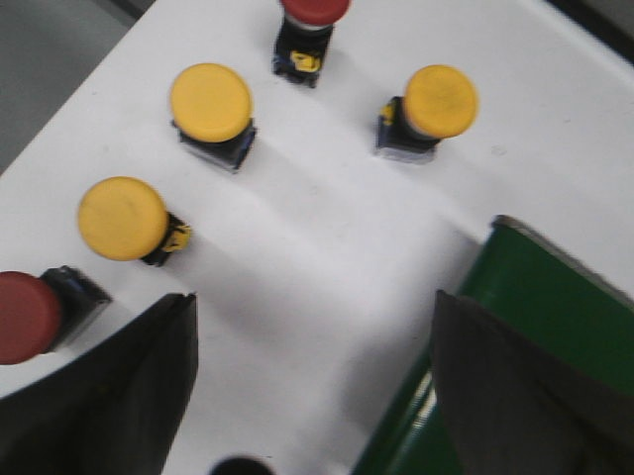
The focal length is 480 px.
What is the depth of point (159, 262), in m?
0.263
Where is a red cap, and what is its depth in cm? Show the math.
Location: (30, 306)
Endpoints: (30, 275), (30, 357)
Size in the image = 357 - 275 = 82 px
Actual size: about 3.4 cm
Depth = focal length * actual size / size in the image = 480 * 3.4 / 82 = 19.9 cm
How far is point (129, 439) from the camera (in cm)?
7.9
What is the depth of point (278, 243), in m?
0.297
